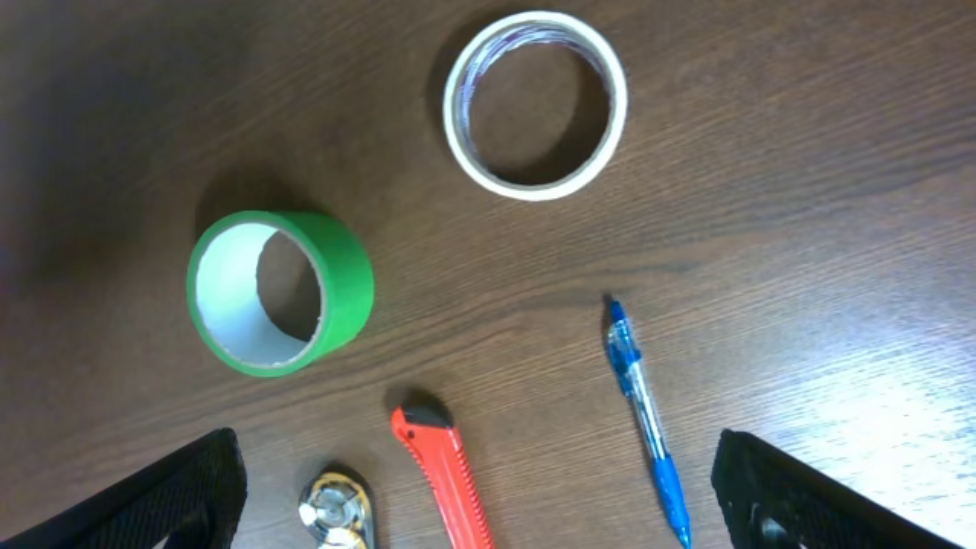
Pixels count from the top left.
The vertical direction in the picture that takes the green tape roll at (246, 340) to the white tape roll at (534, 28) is up.
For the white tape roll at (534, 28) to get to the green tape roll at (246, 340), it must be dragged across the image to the left.
